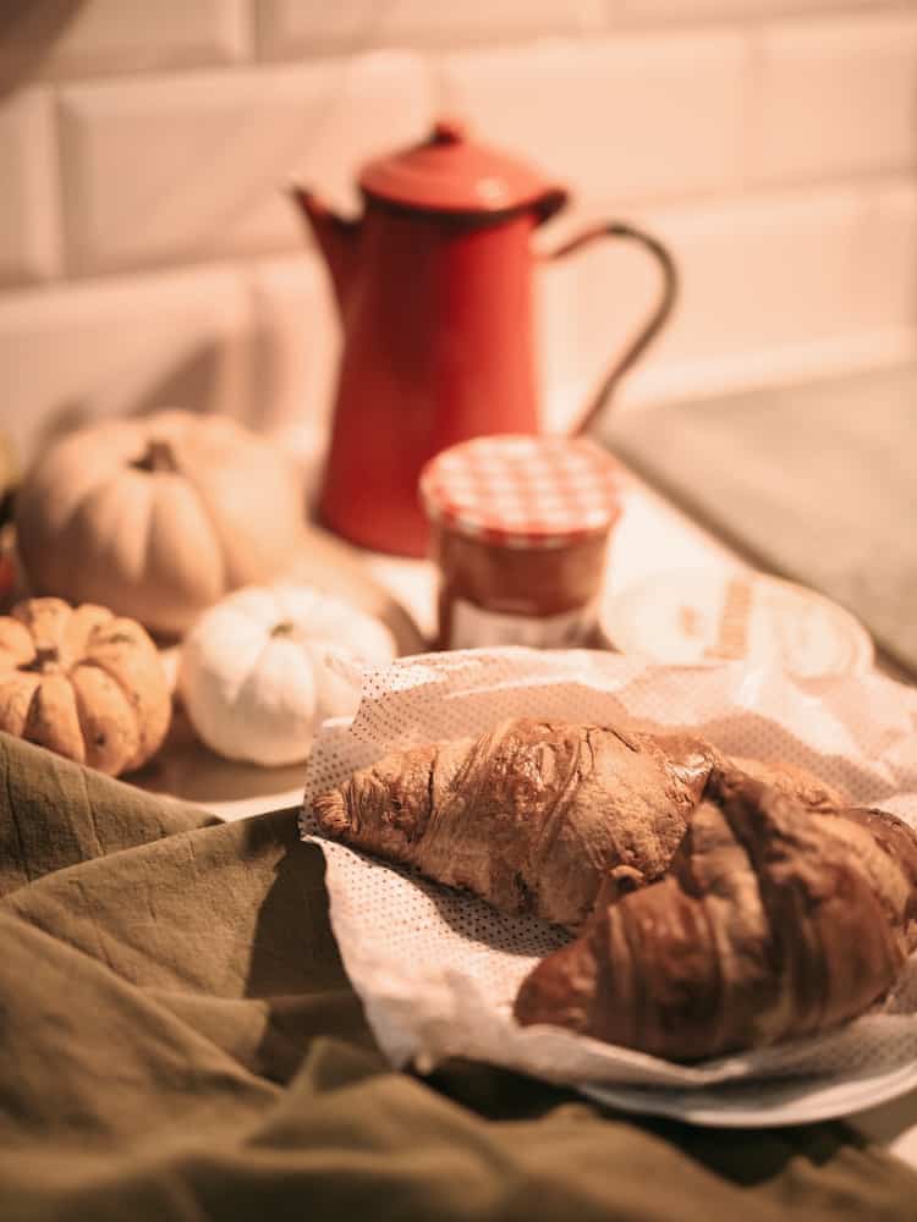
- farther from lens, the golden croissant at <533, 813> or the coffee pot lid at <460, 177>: The coffee pot lid
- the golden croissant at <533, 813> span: 17.7cm
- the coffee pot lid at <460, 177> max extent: 8.6cm
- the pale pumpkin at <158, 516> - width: 11.9cm
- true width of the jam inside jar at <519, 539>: 7.1cm
